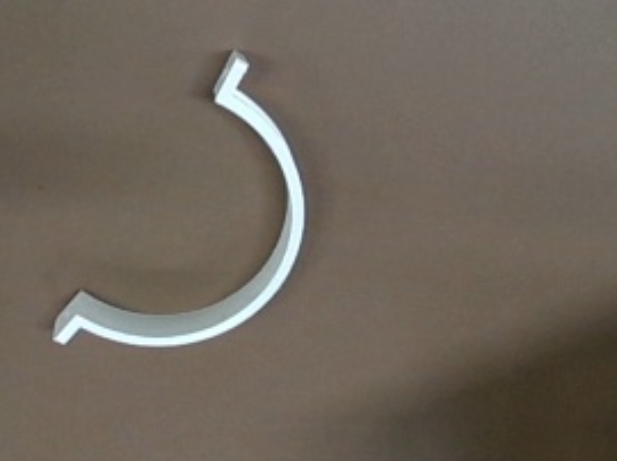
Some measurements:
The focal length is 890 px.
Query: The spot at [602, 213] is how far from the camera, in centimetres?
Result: Its depth is about 53.8cm.
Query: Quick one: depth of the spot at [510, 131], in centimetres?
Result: Roughly 51.0cm from the viewpoint.
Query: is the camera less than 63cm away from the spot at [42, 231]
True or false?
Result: True
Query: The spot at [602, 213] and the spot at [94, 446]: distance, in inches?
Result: ~13.3in
